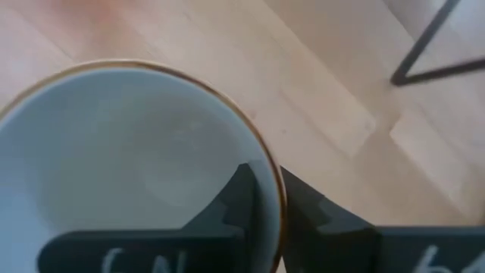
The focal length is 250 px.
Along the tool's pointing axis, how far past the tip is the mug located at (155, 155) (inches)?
Close to 0.6in.
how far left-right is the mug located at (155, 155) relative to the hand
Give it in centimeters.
Estimate: 5.3cm left.
